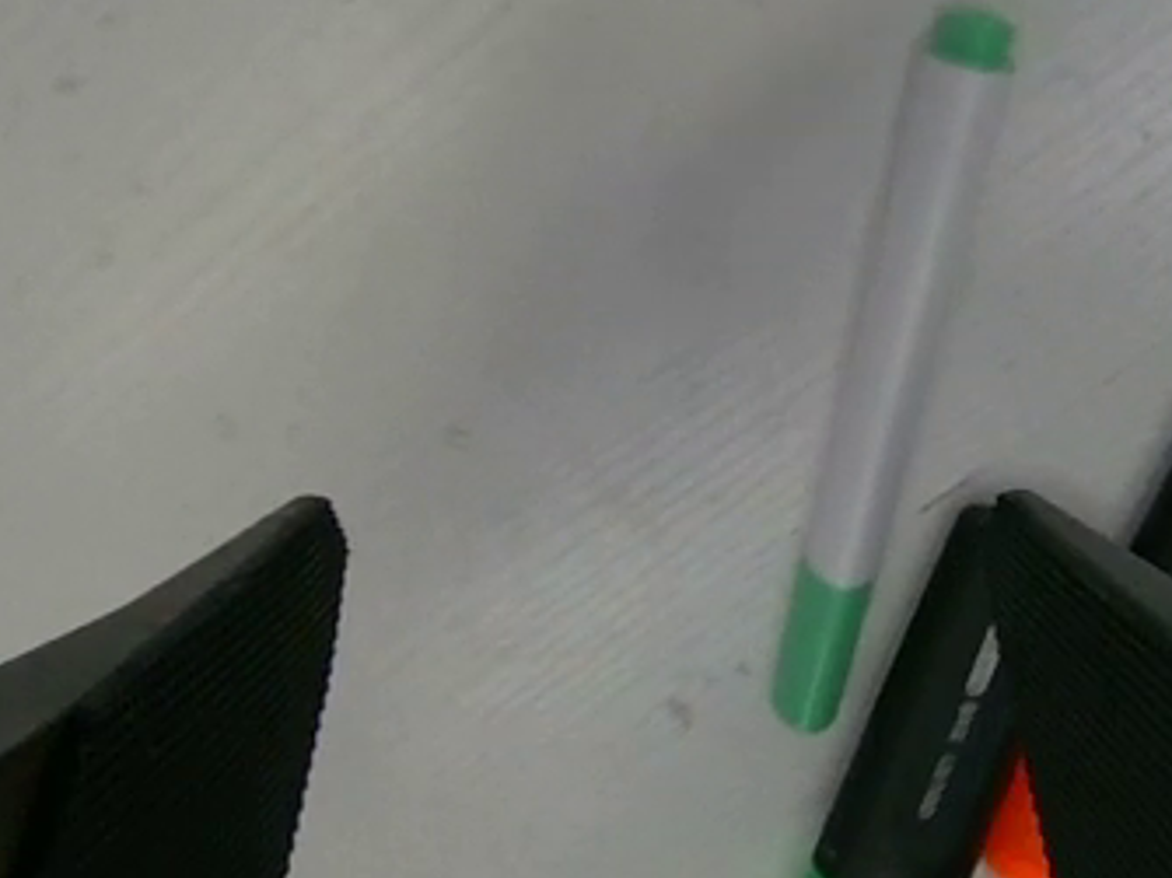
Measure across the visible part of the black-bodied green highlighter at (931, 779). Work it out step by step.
True size ≈ 2.4 cm
Endpoints: (858, 749), (991, 804)
Size in the image = √((991 − 858)² + (804 − 749)²) = 144 px
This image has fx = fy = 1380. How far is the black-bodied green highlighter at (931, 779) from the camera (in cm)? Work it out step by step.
Depth = focal length × true size / size in the image = 1380 × 2.4 / 144 = 23.0 cm
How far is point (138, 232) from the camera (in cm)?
22.8
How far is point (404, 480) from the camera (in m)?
0.238
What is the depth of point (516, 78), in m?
0.213
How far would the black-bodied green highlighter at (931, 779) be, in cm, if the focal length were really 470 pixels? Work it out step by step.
Depth = focal length × true size / size in the image = 470 × 2.4 / 144 = 7.8 cm
